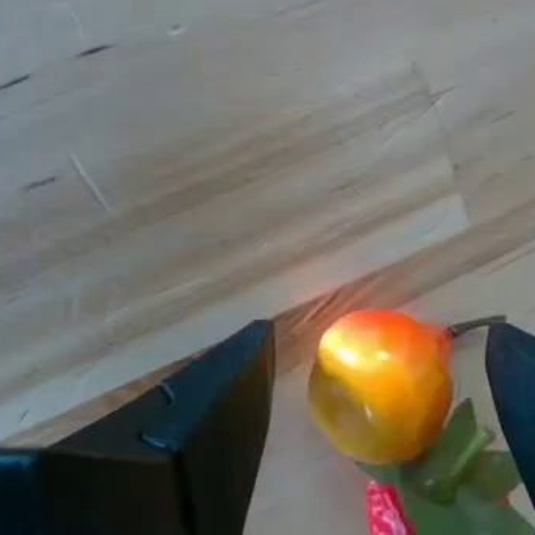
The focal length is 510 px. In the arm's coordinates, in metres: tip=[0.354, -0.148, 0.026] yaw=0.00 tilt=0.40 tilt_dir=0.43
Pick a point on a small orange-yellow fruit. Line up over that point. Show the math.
Small orange-yellow fruit: pixel (375, 387)
Going straight down, the gripper lands at: (378, 346)
Gap right in the image ≈ -0.006 m
Gap up in the image ≈ -0.003 m
Image right, in the arm's axes = (cos(yaw), sin(yaw)) = (cos(0.00), sin(0.00)) = (1.000, 0.000)
Image up, in the arm's axes = (-sin(yaw), cos(yaw)) = (0.000, 1.000)
Move = gap right · image right + gap up · image up = -0.006 · (1.000, 0.000) + (-0.003) · (0.000, 1.000) = (-0.006, -0.003) m
Target = tip + move = (0.354, -0.148) + (-0.006, -0.003) = (0.348, -0.151) m
Length of the move = √((-0.006)² + (-0.003)²) = 0.007 m
Lined up before the move (within 0.02 m)? 0.007 < 0.02, so yes
